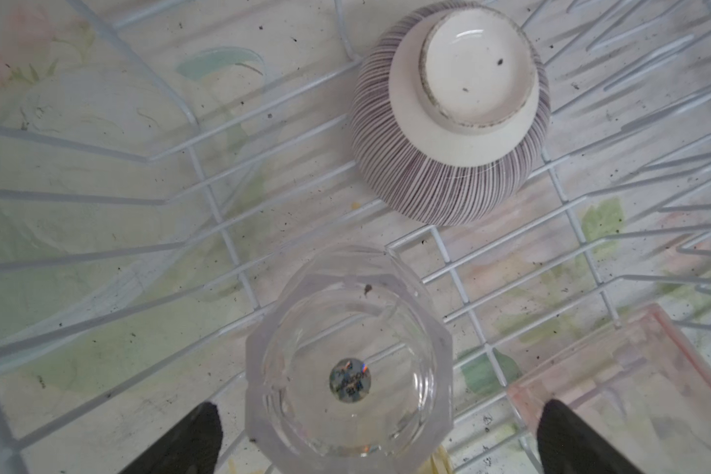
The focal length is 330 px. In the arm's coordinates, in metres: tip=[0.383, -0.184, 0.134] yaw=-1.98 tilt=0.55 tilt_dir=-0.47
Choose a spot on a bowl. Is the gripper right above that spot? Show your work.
Bowl: pixel (452, 120)
Where the gripper would land: (378, 415)
Offset right in the picture ≈ 0.033 m
Offset up in the picture ≈ 0.098 m
Picture right, in the arm's axes = (cos(yaw), sin(yaw)) = (cos(-1.98), sin(-1.98)) = (-0.398, -0.917)
Picture up, in the arm's axes = (-sin(yaw), cos(yaw)) = (0.917, -0.398)
Move = offset right × picture right + offset up × picture up = 0.033 × (-0.398, -0.917) + 0.098 × (0.917, -0.398) = (0.077, -0.069) m
Goal = tip + move = (0.383, -0.184) + (0.077, -0.069) = (0.460, -0.253) m
Distance to move = √(0.077² + (-0.069)²) = 0.103 m
Lined up (within 0.02 m)? 0.103 ≥ 0.02, so no
